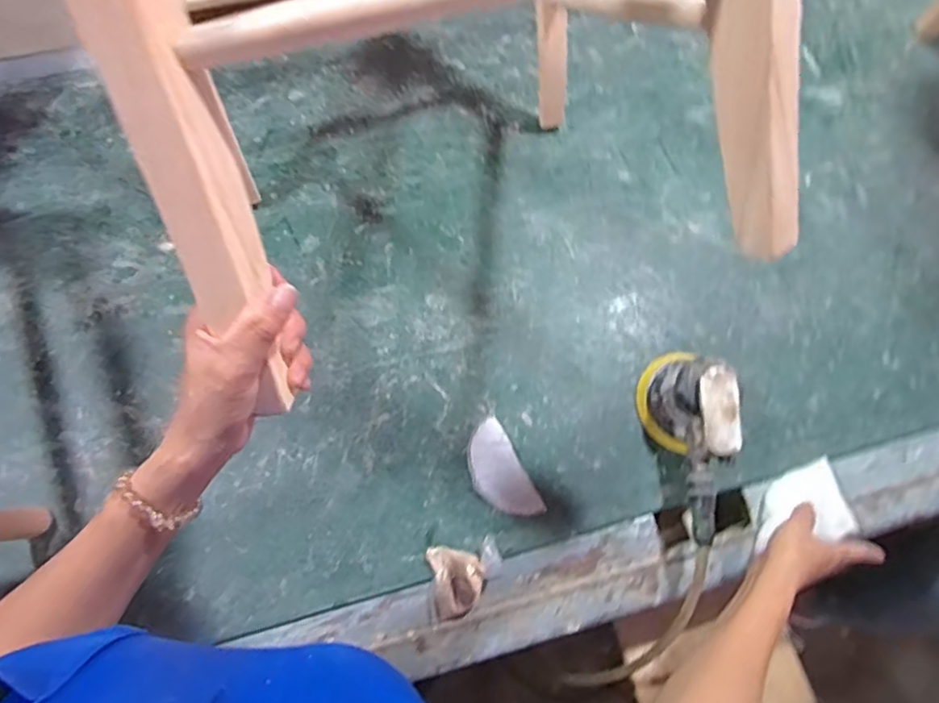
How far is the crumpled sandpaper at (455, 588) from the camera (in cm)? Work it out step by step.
Opposite edges: (444, 546), (444, 621)
Real span: about 7.9 cm
Span in pixels = 621 - 546 = 75 px
Focal length: about 600 px
Distance from the camera = focal length * real span / span in pixels = 600 * 7.9 / 75 = 63.2 cm
